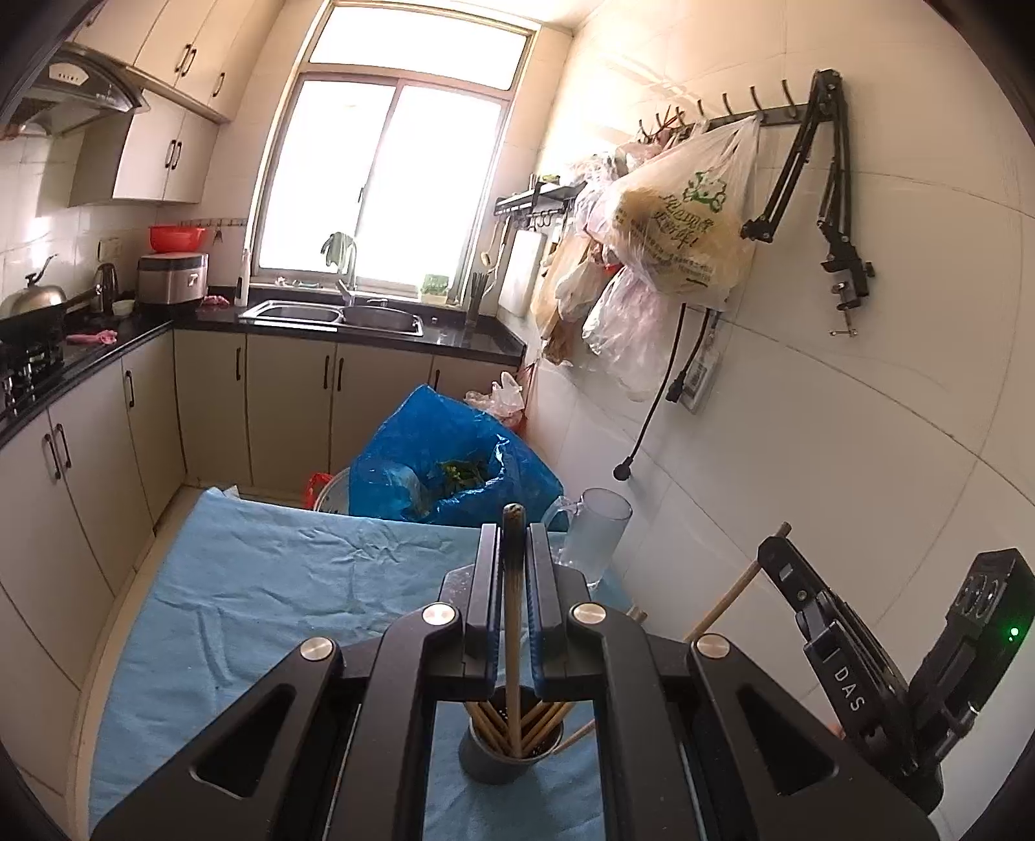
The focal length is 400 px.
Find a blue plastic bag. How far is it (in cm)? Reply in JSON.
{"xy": [396, 480], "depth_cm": 82.4}
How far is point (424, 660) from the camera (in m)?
0.063
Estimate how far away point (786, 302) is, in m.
0.464
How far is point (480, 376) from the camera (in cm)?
153.9
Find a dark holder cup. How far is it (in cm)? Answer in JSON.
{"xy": [490, 769], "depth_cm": 26.2}
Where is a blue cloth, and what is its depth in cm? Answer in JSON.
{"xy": [250, 579], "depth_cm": 41.5}
